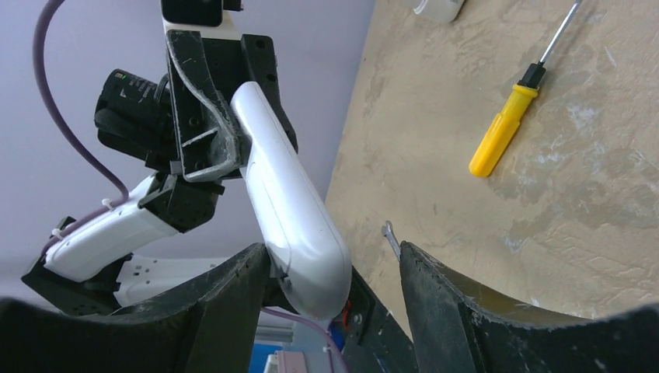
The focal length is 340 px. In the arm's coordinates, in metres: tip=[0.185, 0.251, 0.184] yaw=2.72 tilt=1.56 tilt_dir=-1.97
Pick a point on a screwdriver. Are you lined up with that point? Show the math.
Screwdriver: pixel (504, 126)
Spot straight below the gripper: (605, 301)
Offset right in the image ≈ 0.009 m, ignoring height (the point only appears left of the landing spot because of the viewpoint)
Offset up in the image ≈ 0.140 m
Image right, in the arm's axes = (cos(yaw), sin(yaw)) = (cos(2.72), sin(2.72)) = (-0.912, 0.409)
Image up, in the arm's axes = (-sin(yaw), cos(yaw)) = (-0.409, -0.912)
Move = offset right · image right + offset up · image up = 0.009 · (-0.912, 0.409) + 0.140 · (-0.409, -0.912) = (-0.065, -0.124) m
Goal = tip + move = (0.185, 0.251) + (-0.065, -0.124) = (0.120, 0.127) m
Length of the move = √((-0.065)² + (-0.124)²) = 0.140 m
Lined up (within 0.02 m)? 0.140 ≥ 0.02, so no
